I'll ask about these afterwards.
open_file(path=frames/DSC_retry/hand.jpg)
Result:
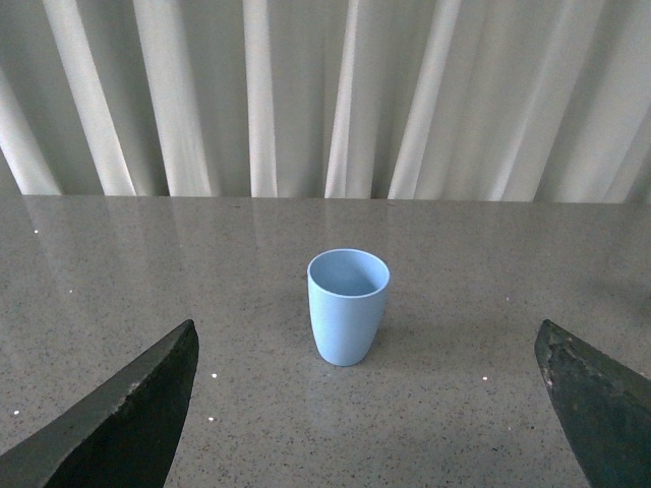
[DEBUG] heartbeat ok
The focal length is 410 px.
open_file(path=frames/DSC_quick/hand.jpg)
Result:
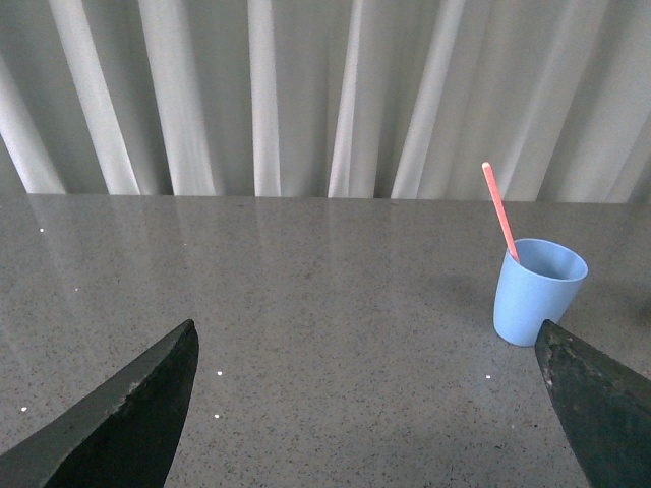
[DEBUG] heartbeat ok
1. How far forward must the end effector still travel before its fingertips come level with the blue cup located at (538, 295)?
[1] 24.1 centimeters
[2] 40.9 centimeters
[1]
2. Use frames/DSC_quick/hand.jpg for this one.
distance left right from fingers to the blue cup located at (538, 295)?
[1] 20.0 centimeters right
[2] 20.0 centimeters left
[1]
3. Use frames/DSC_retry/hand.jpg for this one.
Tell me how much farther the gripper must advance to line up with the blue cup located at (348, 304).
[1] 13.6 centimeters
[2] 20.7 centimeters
[2]
